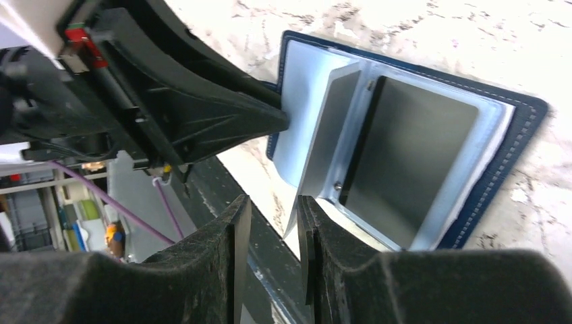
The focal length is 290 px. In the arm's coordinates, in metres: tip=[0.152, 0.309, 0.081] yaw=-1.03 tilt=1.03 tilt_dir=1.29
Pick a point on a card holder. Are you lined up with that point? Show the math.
Card holder: pixel (440, 212)
Where the gripper would land if it went straight down: (348, 179)
Offset right in the image ≈ 0.056 m
Offset up in the image ≈ -0.007 m
Image right, in the arm's axes = (cos(yaw), sin(yaw)) = (cos(-1.03), sin(-1.03)) = (0.515, -0.857)
Image up, in the arm's axes = (-sin(yaw), cos(yaw)) = (0.857, 0.515)
Move = offset right · image right + offset up · image up = 0.056 · (0.515, -0.857) + (-0.007) · (0.857, 0.515) = (0.023, -0.052) m
Target = tip + move = (0.152, 0.309) + (0.023, -0.052) = (0.175, 0.257) m
Distance to move = √(0.023² + (-0.052)²) = 0.057 m
Lined up (within 0.02 m)? 0.057 ≥ 0.02, so no
